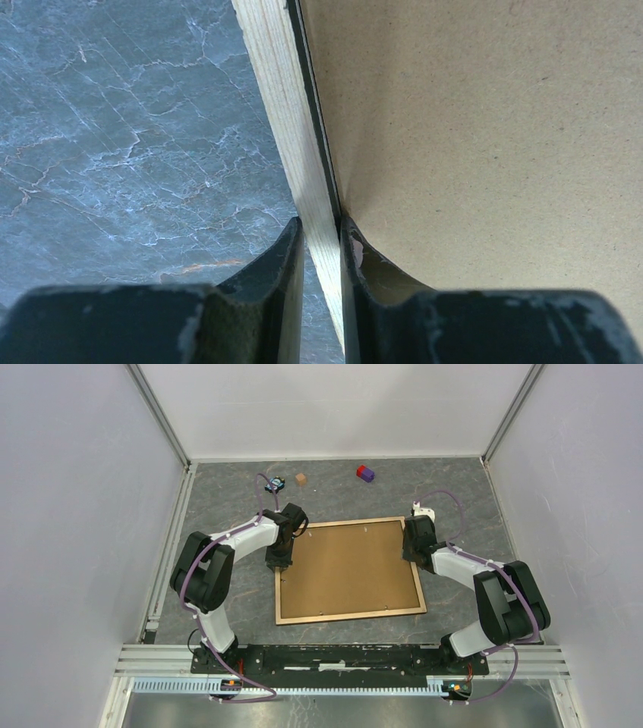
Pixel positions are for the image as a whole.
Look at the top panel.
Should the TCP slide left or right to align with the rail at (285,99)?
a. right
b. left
b.
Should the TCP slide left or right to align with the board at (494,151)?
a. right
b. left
a.
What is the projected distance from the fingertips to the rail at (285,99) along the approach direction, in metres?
0.014 m
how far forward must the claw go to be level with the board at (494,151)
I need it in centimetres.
0.8 cm
